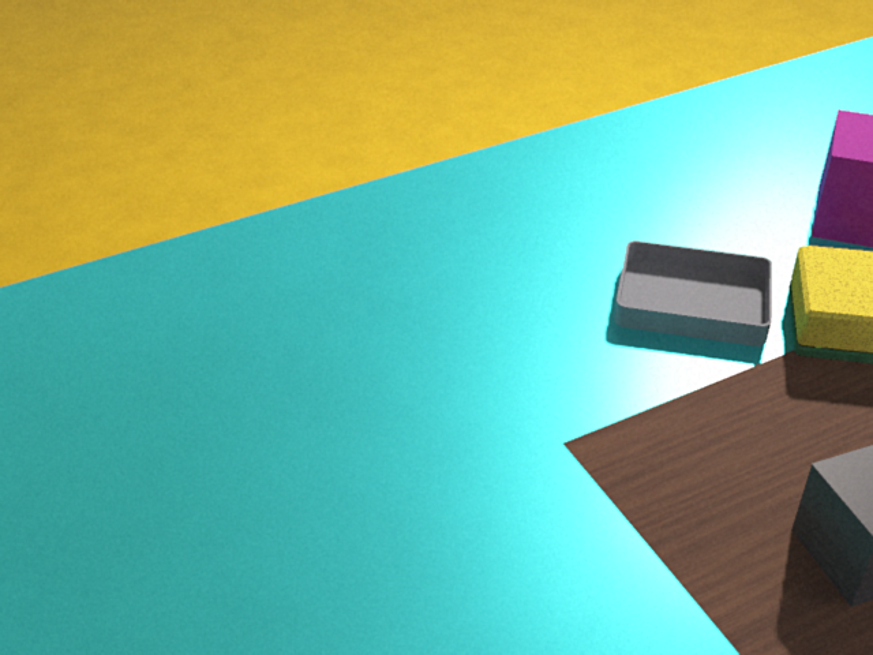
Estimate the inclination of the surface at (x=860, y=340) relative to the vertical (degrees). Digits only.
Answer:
0
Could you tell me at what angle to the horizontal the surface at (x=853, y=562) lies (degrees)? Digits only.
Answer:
90
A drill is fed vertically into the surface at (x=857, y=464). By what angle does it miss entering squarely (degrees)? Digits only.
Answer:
0
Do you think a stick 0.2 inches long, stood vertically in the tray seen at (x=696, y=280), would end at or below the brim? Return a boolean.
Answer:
true
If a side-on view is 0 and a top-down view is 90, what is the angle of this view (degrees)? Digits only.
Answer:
40
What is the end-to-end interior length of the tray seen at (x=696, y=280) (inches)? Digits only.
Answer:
2.9
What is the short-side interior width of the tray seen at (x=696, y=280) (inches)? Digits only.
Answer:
2.2
